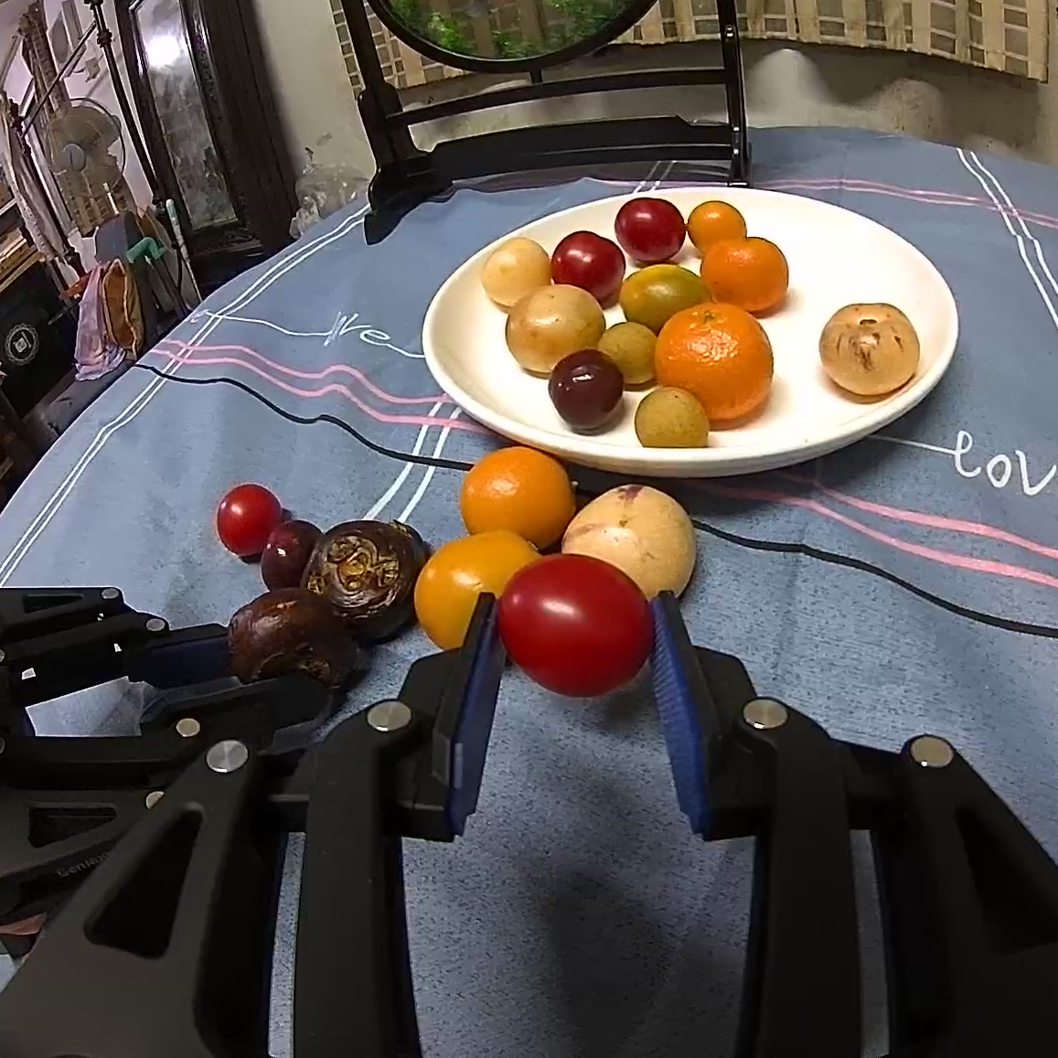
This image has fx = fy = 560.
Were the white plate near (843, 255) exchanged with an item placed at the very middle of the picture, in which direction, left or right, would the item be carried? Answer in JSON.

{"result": "right"}

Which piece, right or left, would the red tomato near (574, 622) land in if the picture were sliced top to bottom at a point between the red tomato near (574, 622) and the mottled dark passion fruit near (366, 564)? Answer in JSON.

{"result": "right"}

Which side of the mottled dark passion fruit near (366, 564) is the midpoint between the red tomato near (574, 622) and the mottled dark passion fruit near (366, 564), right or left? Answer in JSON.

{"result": "right"}

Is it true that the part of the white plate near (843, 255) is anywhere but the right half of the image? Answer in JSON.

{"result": "no"}

